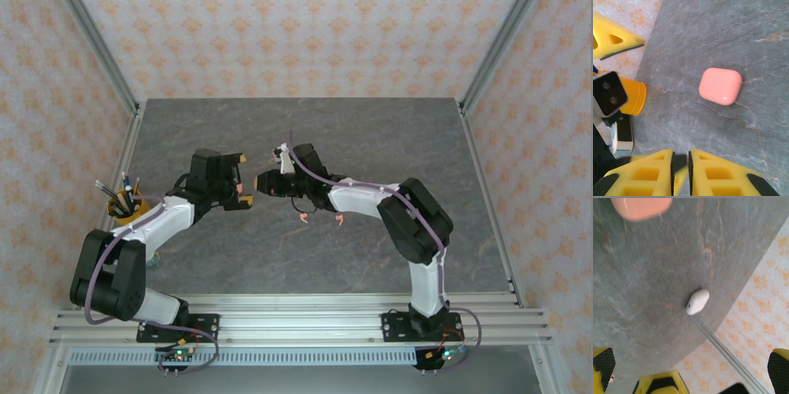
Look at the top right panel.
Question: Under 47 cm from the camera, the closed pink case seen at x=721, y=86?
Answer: Yes

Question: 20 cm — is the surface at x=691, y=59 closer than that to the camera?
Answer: No

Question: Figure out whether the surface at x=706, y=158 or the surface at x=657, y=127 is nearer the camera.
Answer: The surface at x=706, y=158

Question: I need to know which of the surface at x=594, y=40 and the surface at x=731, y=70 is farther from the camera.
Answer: The surface at x=731, y=70

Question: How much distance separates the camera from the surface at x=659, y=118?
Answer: ~32.4 cm

